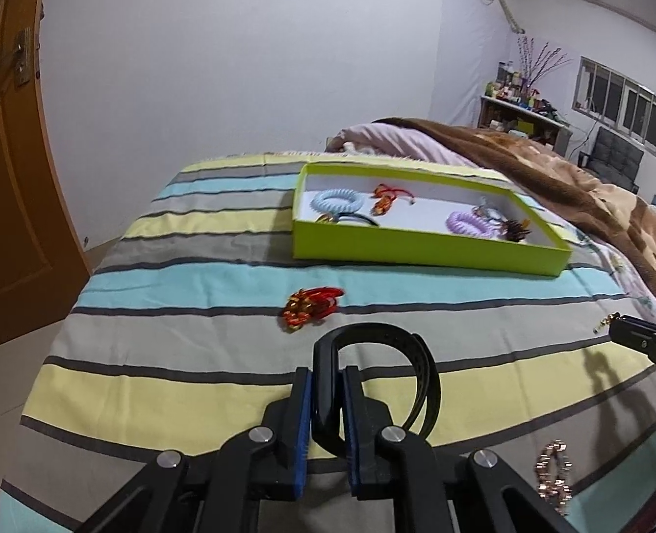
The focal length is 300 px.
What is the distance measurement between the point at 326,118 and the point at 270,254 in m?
1.355

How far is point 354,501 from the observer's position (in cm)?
10.1

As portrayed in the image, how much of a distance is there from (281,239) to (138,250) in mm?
137

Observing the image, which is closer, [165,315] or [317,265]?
[165,315]

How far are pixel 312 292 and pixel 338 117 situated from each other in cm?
145.4

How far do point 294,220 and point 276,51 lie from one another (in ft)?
4.067

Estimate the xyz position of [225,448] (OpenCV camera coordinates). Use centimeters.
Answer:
(-2.7, 4.8, 6.6)

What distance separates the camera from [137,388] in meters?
0.135

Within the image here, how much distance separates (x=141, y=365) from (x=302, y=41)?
1421 mm

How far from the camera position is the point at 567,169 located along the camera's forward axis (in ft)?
2.928

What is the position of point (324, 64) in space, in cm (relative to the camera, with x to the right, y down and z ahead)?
(-1.4, -96.4, 119.8)

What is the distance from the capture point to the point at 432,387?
122 mm

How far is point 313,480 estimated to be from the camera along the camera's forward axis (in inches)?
4.27

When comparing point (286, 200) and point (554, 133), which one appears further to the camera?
point (554, 133)

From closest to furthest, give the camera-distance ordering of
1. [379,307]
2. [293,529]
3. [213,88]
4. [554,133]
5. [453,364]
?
[293,529]
[453,364]
[379,307]
[213,88]
[554,133]

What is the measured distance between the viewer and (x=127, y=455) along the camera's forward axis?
10.3 cm

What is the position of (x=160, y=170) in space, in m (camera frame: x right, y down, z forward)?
(-0.687, -0.414, 1.066)

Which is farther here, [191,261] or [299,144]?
[299,144]

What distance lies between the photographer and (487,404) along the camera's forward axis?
0.465ft

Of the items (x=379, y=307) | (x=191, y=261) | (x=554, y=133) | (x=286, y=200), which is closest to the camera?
(x=379, y=307)

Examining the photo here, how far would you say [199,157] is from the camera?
1.140 meters

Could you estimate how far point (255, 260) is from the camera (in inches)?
9.27

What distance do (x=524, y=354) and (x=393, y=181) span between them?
248 mm
